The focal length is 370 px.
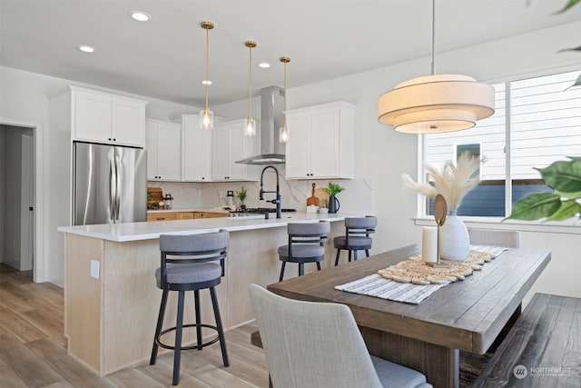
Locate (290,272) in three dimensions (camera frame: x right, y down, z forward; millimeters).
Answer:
(-5, 829, 3932)

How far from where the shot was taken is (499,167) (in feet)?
12.6

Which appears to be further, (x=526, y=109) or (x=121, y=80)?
(x=121, y=80)

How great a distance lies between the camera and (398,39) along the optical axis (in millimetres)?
3732

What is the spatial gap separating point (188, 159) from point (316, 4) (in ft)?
12.3

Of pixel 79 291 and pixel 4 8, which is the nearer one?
pixel 79 291

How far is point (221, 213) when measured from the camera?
568 centimetres

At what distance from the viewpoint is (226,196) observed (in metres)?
6.47

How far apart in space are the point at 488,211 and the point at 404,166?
3.33 ft

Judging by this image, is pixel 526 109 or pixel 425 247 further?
pixel 526 109

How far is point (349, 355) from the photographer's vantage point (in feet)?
3.51

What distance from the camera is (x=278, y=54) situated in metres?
4.11

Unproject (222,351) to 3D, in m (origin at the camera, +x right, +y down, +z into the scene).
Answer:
(-0.47, 1.08, 2.55)

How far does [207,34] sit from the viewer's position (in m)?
3.61

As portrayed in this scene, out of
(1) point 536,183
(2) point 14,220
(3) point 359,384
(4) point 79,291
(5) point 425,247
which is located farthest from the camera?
(2) point 14,220

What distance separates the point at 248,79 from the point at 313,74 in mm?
902

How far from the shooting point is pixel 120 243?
255cm

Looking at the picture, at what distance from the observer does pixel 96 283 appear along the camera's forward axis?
250 cm

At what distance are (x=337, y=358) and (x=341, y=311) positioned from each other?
0.16 meters

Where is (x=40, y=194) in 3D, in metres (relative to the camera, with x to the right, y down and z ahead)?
(-3.26, 0.01, 4.83)

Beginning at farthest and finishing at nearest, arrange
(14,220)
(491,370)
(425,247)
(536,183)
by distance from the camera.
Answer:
(14,220)
(536,183)
(425,247)
(491,370)

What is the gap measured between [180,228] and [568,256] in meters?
3.43

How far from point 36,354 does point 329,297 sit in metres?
2.50
